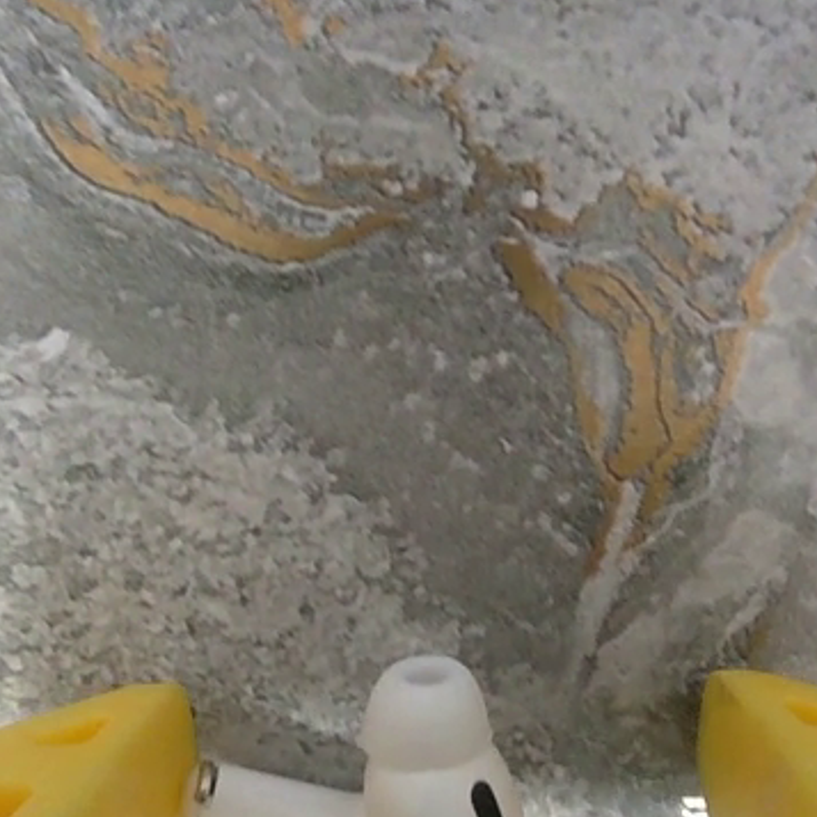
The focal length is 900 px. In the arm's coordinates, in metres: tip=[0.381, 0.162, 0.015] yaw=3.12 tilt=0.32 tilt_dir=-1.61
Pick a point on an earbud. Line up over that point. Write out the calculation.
Earbud: pixel (438, 811)
Going straight down, the gripper lands at: (447, 721)
Gap right in the picture ≈ -0.001 m
Gap up in the picture ≈ -0.003 m
Picture right, in the arm's axes = (cos(yaw), sin(yaw)) = (cos(3.12), sin(3.12)) = (-1.000, 0.022)
Picture up, in the arm's axes = (-sin(yaw), cos(yaw)) = (-0.022, -1.000)
Move = gap right × picture right + gap up × picture up = -0.001 × (-1.000, 0.022) + (-0.003) × (-0.022, -1.000) = (0.001, 0.003) m
Target = tip + move = (0.381, 0.162) + (0.001, 0.003) = (0.382, 0.165) m
Distance to move = √(0.001² + 0.003²) = 0.003 m
Lined up to begin with (within 0.02 m)? 0.003 < 0.02, so yes
